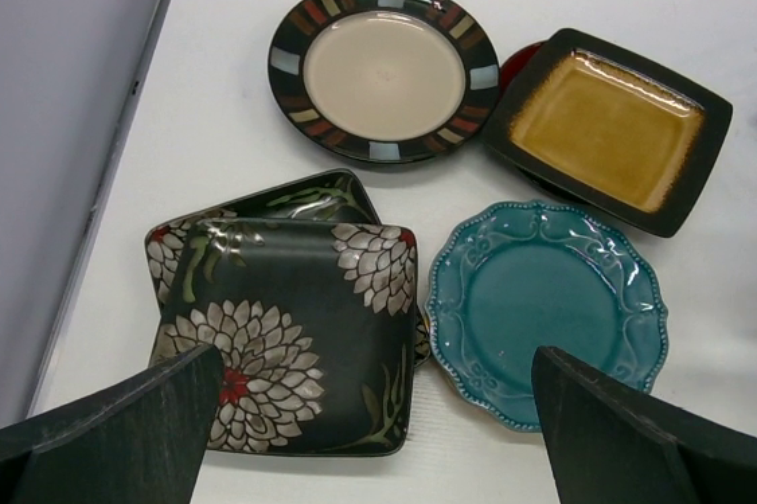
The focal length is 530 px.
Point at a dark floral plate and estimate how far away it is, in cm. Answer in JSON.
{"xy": [304, 303], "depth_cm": 42.3}
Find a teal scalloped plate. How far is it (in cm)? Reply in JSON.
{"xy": [529, 276], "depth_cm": 45.1}
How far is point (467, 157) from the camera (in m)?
0.51
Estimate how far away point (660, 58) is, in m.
0.57
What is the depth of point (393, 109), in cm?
50.0
